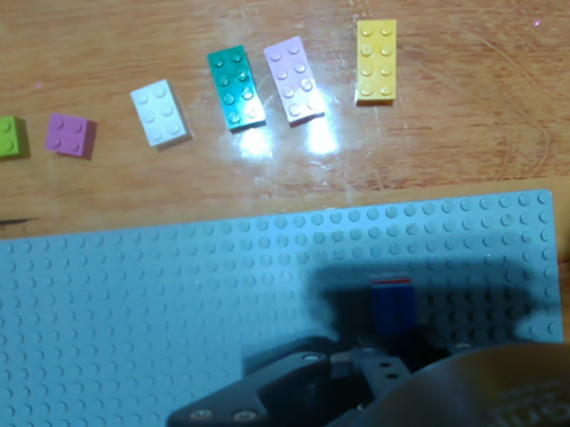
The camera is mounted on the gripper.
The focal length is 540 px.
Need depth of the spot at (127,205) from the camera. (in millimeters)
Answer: Looks like 241 mm.
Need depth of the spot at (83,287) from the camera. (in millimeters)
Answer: Looks like 239 mm.
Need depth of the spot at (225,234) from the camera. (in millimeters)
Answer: Looks like 234 mm.
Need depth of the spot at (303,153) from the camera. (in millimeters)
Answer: Looks like 235 mm.
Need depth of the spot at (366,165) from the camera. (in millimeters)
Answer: Looks like 233 mm.
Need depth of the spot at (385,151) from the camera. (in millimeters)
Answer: Looks like 233 mm.
